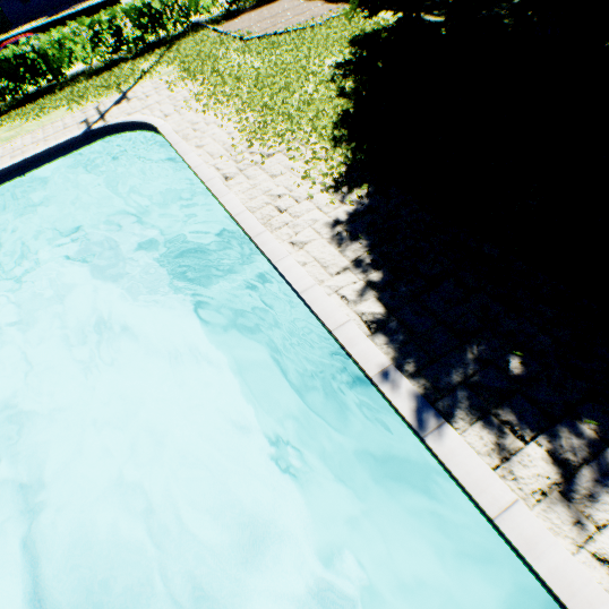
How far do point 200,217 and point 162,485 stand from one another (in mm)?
8430

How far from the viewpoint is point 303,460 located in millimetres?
6259

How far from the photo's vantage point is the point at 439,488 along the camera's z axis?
4.55 m

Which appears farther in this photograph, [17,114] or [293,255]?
[17,114]

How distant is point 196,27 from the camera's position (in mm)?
17230

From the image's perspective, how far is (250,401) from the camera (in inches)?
283

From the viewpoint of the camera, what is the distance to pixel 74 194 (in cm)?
1238

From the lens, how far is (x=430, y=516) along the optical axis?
541cm

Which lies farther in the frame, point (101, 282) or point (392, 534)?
point (101, 282)

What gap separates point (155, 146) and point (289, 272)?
905cm

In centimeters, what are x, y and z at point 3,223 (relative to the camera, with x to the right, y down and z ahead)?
(-1034, -278, 1178)

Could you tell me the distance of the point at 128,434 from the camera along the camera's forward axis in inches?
286

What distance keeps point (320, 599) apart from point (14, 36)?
37.7 metres

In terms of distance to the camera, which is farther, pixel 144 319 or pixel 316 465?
pixel 144 319

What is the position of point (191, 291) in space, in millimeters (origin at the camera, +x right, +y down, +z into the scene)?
(-3089, -361, 9713)

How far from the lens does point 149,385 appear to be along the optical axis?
7.95 metres

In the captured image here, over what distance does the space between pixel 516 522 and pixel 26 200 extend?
15.1m

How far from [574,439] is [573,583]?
1.19 m

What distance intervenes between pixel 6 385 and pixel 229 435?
6535 mm

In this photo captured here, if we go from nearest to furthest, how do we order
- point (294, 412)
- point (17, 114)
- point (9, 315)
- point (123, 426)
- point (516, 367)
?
point (516, 367), point (294, 412), point (123, 426), point (9, 315), point (17, 114)

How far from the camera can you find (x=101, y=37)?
51.6 feet

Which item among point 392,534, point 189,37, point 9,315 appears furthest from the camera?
point 189,37

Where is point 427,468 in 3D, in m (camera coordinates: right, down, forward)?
(1.47, 1.97, 4.55)
